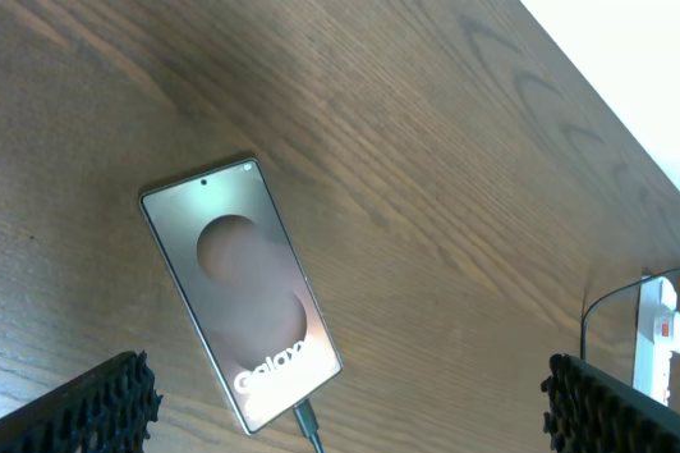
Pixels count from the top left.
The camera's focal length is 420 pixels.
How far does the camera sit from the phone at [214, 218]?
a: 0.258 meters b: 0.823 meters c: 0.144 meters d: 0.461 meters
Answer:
a: 0.258 meters
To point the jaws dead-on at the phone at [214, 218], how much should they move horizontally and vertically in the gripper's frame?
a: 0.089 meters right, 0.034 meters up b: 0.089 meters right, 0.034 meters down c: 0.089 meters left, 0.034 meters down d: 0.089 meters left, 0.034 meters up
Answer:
c: 0.089 meters left, 0.034 meters down
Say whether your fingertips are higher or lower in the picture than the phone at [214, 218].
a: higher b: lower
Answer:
b: lower
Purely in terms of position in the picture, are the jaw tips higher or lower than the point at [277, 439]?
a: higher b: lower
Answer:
a: higher
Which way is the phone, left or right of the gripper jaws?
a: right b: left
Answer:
b: left
